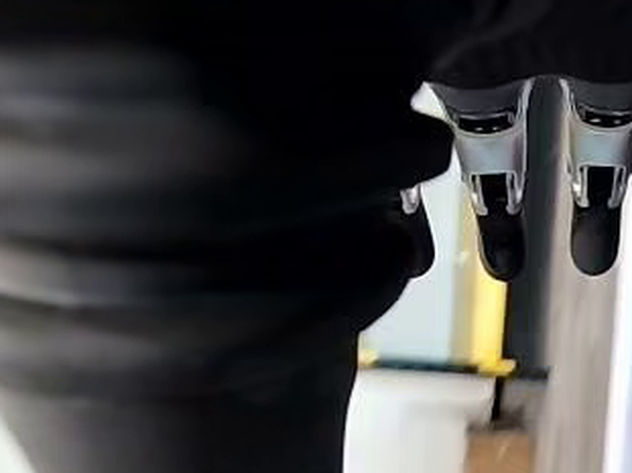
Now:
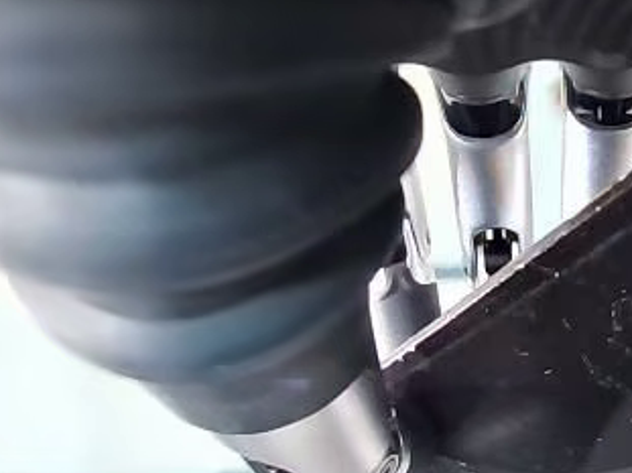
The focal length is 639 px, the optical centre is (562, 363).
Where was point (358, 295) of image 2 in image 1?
moved
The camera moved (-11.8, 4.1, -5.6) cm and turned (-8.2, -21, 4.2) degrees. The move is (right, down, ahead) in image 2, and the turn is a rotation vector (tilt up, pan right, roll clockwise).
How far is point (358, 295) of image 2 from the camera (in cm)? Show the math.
Match in image 1: it moved, so can't triangulate
Estimated depth ~ 7.4 cm
